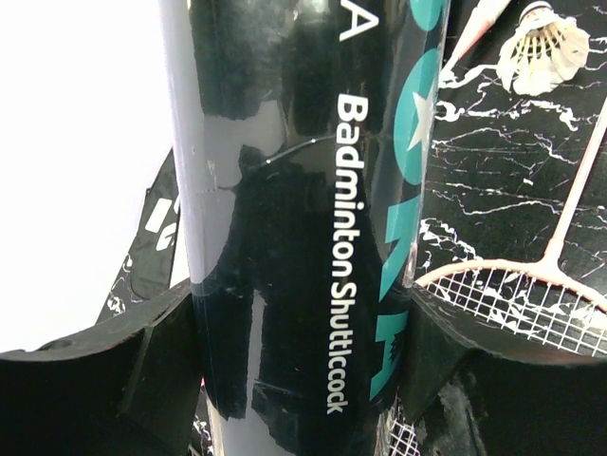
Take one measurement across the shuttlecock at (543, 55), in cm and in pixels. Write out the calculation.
Actual size ≈ 6.2 cm
Edge pixels: (512, 37), (574, 74)
Apparent size = √((574 - 512)² + (74 - 37)²) = 72 px
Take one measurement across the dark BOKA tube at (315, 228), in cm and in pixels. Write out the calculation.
Actual size ≈ 5.9 cm
Edge pixels: (184, 228), (417, 228)
Apparent size = 417 - 184 = 233 px
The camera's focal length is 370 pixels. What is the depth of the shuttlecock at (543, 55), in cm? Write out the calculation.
Distance from the camera = focal length × actual size / apparent size = 370 × 6.2 / 72 = 31.9 cm
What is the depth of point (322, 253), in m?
0.08
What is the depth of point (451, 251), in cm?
32.9
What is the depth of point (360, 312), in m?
0.09
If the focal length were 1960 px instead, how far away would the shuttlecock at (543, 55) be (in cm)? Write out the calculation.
Distance from the camera = focal length × actual size / apparent size = 1960 × 6.2 / 72 = 168.8 cm
